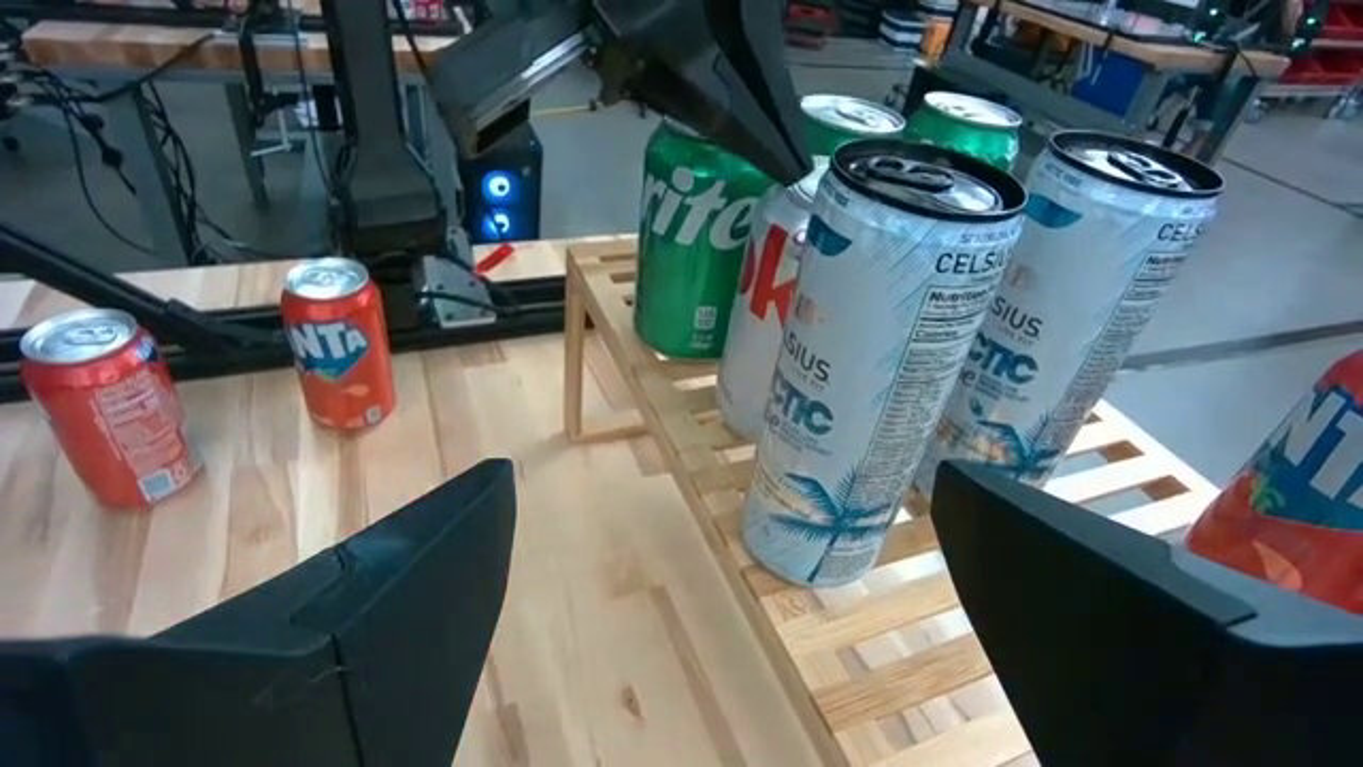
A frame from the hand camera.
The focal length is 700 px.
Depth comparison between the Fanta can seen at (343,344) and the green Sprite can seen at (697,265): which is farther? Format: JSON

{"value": "Fanta can"}

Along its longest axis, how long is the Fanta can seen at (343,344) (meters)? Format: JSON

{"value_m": 0.128}

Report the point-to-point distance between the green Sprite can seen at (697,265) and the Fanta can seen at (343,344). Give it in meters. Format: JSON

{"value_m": 0.286}

